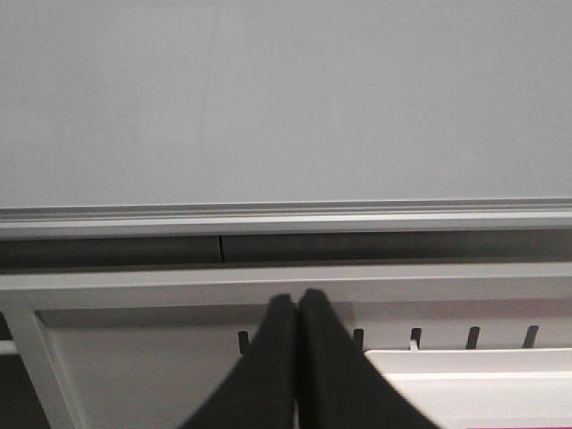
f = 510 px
What's the depth to the white tray @ (485, 370)? Use cm.
37.5 centimeters
Distance of pixel (31, 61) from the lens? Use cm.
25.0 centimeters
Estimate the distance between the camera and pixel (129, 43). Use cm.
24.5 centimeters
